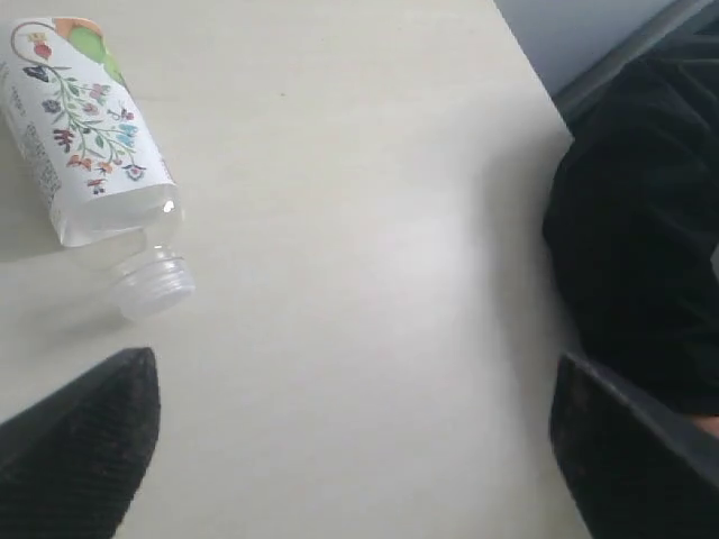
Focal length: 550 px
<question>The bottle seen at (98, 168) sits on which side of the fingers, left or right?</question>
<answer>Left.</answer>
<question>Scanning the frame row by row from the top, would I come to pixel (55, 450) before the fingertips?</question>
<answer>No.</answer>
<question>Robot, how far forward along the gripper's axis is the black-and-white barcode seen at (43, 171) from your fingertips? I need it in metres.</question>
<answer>~0.176 m.</answer>
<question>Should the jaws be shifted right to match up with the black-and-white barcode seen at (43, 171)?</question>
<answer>No.</answer>
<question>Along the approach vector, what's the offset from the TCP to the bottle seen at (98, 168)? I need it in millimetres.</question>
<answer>~175 mm.</answer>
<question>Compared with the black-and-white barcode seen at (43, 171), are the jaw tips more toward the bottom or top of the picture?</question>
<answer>Bottom.</answer>
